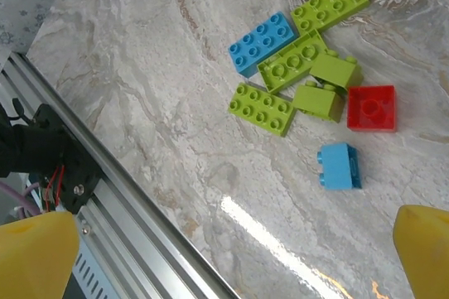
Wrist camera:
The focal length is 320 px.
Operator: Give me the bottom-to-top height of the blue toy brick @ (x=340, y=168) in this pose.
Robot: About 32 millimetres.
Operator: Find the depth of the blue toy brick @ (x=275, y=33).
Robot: About 299 millimetres.
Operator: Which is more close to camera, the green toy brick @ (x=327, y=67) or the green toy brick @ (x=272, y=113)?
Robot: The green toy brick @ (x=327, y=67).
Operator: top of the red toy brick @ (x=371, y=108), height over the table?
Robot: About 23 millimetres.
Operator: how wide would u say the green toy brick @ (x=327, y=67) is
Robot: About 20 millimetres.
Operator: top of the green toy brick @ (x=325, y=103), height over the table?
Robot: About 32 millimetres.
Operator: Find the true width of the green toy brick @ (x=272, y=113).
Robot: About 29 millimetres.
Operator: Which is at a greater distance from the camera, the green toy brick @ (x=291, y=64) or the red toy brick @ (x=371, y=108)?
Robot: The green toy brick.
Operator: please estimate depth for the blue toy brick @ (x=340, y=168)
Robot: About 227 millimetres.
